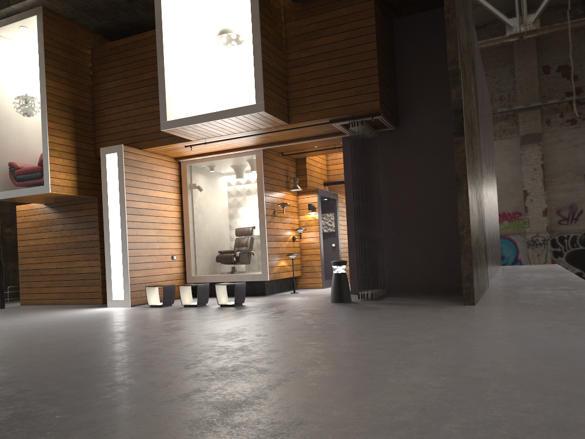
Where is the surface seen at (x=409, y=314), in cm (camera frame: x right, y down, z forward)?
(147, 87, 638)

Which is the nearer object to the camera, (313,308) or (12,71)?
(313,308)

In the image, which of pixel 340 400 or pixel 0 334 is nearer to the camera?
pixel 340 400

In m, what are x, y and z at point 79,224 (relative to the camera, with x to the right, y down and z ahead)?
(-4.50, -0.43, 10.70)

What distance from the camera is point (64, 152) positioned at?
979cm

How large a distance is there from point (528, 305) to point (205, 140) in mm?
6202

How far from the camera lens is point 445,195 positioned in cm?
900

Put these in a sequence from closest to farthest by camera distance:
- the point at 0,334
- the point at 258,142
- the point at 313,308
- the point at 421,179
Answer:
the point at 0,334 < the point at 313,308 < the point at 421,179 < the point at 258,142

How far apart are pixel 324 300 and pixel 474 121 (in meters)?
4.08

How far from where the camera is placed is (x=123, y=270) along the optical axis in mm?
9591

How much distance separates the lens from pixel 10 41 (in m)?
10.5

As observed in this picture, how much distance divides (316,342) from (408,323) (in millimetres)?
1346

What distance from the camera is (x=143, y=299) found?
32.4 ft

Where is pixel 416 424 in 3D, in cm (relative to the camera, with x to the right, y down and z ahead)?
(58, 84, 237)

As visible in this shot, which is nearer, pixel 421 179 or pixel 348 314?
pixel 348 314

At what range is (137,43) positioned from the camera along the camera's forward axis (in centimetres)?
1004

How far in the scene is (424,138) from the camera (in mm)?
9144

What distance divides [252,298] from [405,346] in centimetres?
595

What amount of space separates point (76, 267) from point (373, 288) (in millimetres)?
6368

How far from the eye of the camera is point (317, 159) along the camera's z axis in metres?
12.5

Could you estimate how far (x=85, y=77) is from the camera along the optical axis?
1040cm

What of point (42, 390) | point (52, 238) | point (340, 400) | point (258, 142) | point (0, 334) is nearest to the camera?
point (340, 400)

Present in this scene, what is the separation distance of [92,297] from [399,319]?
23.4 ft
